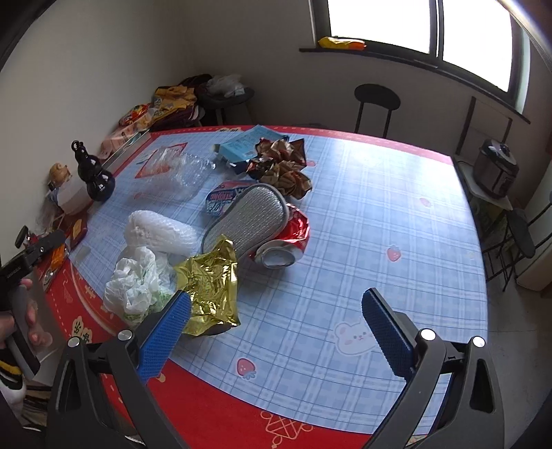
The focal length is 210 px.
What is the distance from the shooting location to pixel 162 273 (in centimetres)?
31.3

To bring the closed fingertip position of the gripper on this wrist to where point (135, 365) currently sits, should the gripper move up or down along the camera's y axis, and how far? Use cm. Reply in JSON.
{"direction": "down", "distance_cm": 1.6}

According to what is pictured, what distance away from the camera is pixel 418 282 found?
26.1 cm

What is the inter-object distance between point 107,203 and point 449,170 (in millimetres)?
986

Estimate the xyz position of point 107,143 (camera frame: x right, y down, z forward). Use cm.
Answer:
(-79.1, -40.8, 71.0)

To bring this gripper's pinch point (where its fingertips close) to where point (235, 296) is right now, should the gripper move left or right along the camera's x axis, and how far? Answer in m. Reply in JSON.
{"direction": "left", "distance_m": 0.049}

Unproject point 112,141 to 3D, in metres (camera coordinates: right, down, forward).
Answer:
(-0.740, -0.402, 0.698)

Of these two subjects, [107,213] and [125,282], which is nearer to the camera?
[125,282]

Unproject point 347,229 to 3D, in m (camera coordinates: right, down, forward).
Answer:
(0.122, 0.001, 0.340)

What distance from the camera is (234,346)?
248 mm

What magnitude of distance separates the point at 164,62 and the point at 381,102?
50.45 inches

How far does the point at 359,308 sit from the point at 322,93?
1.209m

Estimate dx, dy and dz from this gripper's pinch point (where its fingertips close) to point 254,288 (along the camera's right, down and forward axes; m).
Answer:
(-0.031, 0.048, 0.170)

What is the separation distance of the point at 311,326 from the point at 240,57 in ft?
4.706

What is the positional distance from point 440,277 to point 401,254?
0.081 meters

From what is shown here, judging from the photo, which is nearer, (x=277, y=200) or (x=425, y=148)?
(x=277, y=200)

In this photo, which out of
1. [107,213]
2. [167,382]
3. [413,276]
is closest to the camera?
[167,382]

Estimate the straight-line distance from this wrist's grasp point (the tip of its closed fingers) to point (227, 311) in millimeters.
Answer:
140

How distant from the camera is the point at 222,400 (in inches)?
7.91

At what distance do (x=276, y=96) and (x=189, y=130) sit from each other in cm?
71.8

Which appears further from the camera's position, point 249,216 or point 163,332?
point 249,216

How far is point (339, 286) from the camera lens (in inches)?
11.11

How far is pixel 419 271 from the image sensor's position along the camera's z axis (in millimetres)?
271

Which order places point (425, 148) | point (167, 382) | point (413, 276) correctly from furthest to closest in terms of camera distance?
point (425, 148), point (413, 276), point (167, 382)

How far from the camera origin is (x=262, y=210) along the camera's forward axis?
0.303 metres

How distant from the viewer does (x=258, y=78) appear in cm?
108.7

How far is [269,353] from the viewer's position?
0.238 meters
